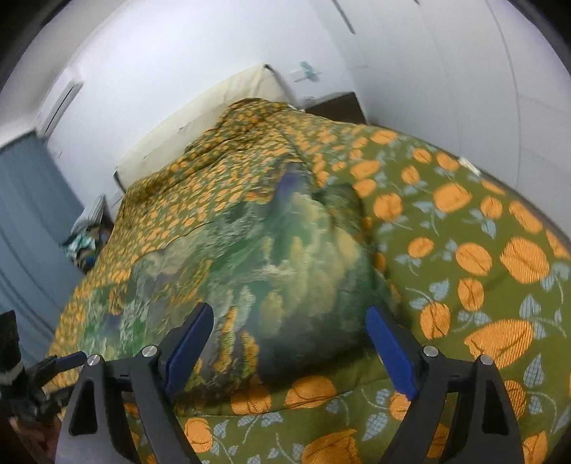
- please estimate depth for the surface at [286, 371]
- roughly 14.9cm
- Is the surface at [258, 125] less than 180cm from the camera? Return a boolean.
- true
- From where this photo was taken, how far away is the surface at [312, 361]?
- roughly 14.7cm
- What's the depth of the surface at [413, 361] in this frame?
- roughly 6.4cm
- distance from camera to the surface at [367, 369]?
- roughly 14.9cm
